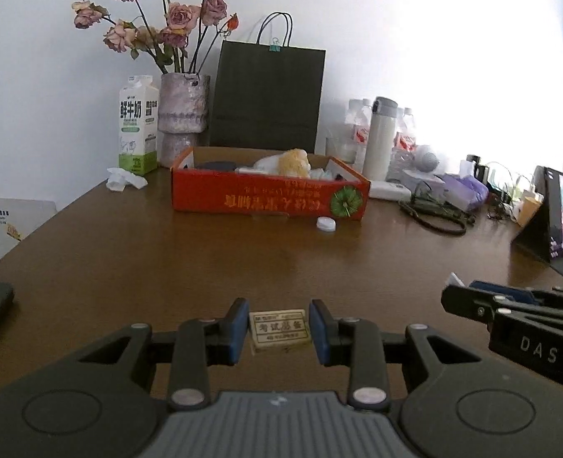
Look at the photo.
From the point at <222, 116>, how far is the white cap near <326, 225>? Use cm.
Roughly 39.4 centimetres
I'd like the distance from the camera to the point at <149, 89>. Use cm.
Roughly 61.0 centimetres
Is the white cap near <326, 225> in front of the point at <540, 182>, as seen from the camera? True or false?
True
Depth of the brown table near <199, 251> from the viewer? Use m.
Roughly 0.381 metres
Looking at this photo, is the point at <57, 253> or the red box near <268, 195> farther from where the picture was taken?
The red box near <268, 195>
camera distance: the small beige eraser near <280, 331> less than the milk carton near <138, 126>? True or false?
True
